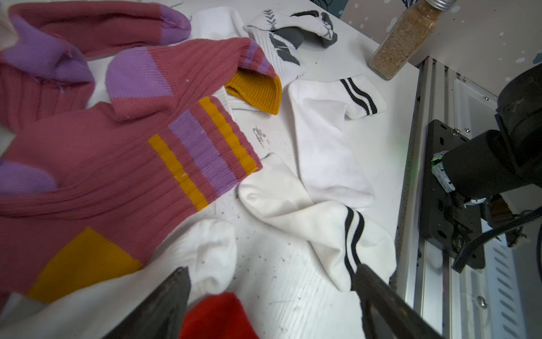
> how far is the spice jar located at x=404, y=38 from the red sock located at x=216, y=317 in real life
400 mm
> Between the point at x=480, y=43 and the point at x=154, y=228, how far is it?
630 mm
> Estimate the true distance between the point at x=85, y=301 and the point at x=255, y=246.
110 mm
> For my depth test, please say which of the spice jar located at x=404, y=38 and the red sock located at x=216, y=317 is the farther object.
The spice jar
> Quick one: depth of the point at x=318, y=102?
241 mm
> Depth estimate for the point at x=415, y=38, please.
281 mm
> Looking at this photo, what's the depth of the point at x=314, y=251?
176 mm
